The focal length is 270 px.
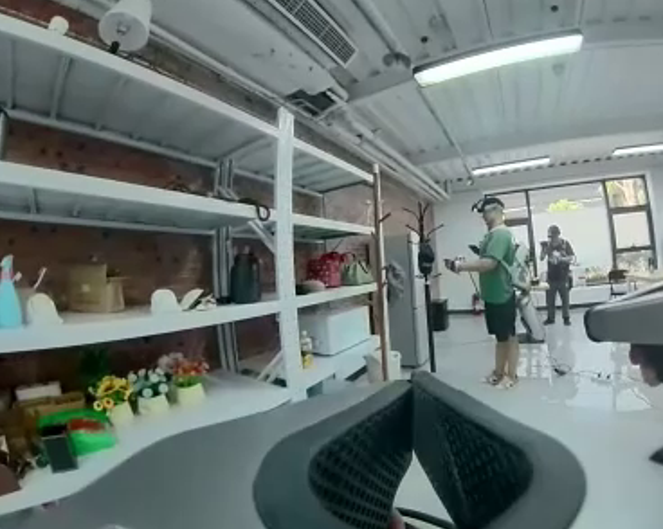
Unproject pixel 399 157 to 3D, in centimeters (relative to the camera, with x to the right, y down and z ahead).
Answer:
(79.4, -133.9, 313.1)

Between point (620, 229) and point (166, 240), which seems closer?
point (166, 240)

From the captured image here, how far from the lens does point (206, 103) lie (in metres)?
0.995

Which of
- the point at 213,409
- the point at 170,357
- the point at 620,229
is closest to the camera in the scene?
the point at 213,409

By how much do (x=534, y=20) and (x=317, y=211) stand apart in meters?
2.409

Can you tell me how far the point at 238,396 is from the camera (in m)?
1.227

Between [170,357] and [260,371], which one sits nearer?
[170,357]

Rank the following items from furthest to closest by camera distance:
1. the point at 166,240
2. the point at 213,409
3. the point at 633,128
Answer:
the point at 633,128
the point at 166,240
the point at 213,409

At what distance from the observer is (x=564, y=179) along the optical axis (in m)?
3.947

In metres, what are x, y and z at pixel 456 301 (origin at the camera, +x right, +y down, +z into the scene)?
(2.536, 0.797, 5.130)

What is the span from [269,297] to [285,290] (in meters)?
0.115

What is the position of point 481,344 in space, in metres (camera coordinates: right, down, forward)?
(1.955, 1.119, 3.170)

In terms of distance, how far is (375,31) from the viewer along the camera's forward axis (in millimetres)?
1617

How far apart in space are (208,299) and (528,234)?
5.652m

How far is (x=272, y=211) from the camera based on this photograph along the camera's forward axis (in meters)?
1.286

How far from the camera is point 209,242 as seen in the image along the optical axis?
1.719 meters

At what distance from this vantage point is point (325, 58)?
1.654 meters

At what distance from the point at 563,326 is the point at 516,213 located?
2578mm

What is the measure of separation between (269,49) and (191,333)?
1.793 m

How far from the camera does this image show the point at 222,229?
1684 mm

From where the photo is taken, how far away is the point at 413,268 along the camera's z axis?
2.735m

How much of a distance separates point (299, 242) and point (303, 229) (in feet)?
1.396

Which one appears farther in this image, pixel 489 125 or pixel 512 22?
pixel 489 125
